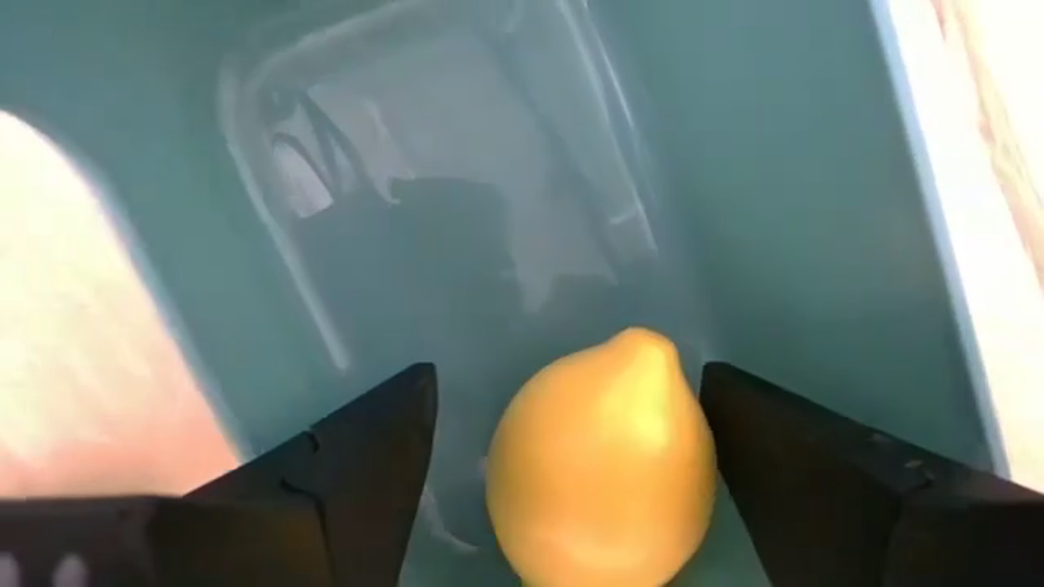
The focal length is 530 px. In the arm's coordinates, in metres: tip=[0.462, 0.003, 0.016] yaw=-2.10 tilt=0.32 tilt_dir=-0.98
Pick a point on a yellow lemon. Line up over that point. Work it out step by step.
Yellow lemon: at (599, 473)
Spot straight below the gripper: (574, 390)
Error right in the image ≈ 0.000 m
Error up in the image ≈ -0.009 m
Image right, in the arm's axes = (cos(yaw), sin(yaw)) = (cos(-2.10), sin(-2.10)) = (-0.505, -0.863)
Image up, in the arm's axes = (-sin(yaw), cos(yaw)) = (0.863, -0.505)
Move = error right × image right + error up × image up = 0.000 × (-0.505, -0.863) + (-0.009) × (0.863, -0.505) = (-0.008, 0.005) m
Goal = tip + move = (0.462, 0.003) + (-0.008, 0.005) = (0.454, 0.008) m
Distance to move = √((-0.008)² + 0.005²) = 0.009 m
Lined up already (within 0.02 m)? 0.009 < 0.02, so yes
